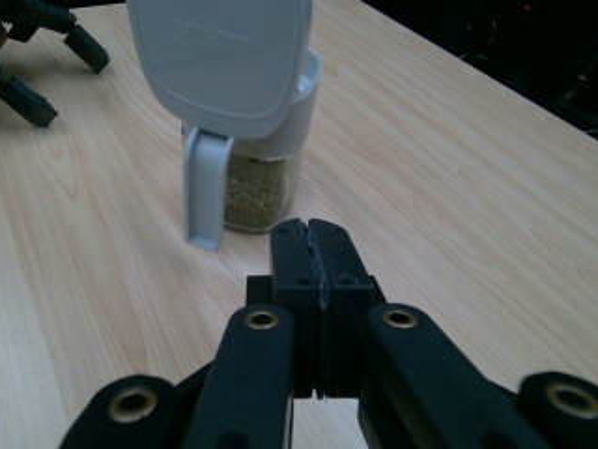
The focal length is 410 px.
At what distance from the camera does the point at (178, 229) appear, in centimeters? Estimated at 27.2 centimeters.
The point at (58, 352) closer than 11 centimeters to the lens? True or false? False
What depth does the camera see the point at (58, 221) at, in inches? Around 10.2 inches.
